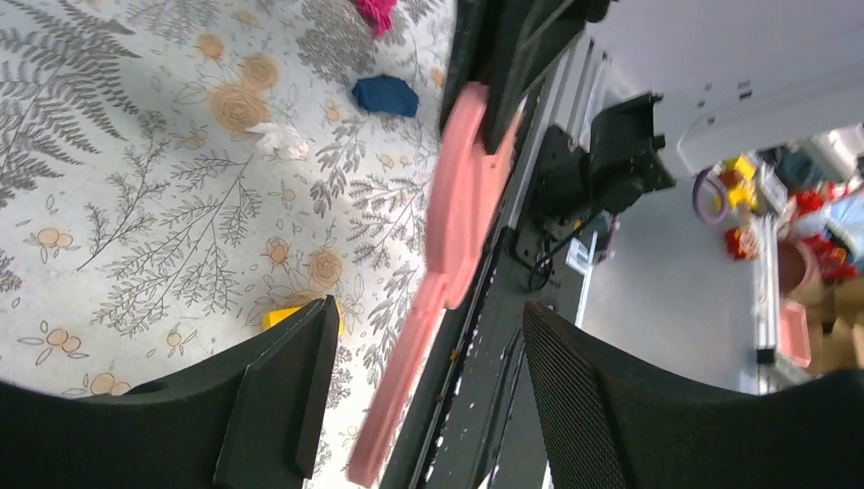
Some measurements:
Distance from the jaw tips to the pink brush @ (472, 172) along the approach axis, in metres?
0.044

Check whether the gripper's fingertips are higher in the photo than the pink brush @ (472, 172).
no

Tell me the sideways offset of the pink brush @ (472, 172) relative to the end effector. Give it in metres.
right 0.016

